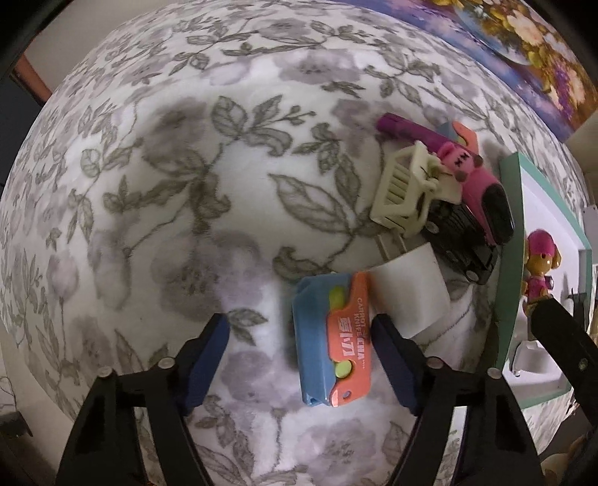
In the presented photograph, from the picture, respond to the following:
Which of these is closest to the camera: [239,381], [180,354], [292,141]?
[180,354]

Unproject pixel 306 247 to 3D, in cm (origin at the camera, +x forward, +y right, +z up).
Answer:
(13.1, 0.5, 0.5)

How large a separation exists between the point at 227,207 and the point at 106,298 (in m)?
0.113

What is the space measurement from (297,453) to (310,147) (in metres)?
0.206

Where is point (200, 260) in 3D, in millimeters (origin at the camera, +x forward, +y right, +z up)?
(128, -57, -2)

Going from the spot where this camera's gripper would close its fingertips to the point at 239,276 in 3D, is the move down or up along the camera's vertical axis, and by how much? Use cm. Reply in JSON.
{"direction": "up", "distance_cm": 2.4}

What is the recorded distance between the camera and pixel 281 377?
121 mm

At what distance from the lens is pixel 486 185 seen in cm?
7.7

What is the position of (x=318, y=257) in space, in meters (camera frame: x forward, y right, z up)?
(0.131, 0.012, 0.000)

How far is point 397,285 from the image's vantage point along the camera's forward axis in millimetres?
105

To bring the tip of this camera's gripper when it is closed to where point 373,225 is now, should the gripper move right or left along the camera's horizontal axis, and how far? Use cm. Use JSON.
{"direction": "right", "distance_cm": 4.7}

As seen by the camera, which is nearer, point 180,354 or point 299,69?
point 180,354

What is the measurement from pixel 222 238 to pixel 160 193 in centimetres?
5.8

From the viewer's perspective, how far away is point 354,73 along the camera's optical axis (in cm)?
15.2

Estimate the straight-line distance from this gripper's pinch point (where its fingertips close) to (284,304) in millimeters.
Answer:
12

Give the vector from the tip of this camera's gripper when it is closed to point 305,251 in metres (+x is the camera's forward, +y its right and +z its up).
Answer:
(0.000, 0.005, 0.038)

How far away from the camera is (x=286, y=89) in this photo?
0.146 metres

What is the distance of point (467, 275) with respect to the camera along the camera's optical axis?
0.118 metres

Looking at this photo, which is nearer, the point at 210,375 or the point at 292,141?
the point at 210,375

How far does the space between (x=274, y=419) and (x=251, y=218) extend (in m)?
0.125

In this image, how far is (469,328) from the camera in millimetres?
129

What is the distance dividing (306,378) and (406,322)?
0.188 ft

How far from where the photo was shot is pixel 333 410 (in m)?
0.119

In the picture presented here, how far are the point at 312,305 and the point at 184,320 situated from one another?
7.9 centimetres

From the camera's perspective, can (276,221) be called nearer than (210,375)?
No

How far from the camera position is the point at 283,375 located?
0.121m

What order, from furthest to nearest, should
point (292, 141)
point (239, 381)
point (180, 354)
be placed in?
point (292, 141) > point (239, 381) > point (180, 354)
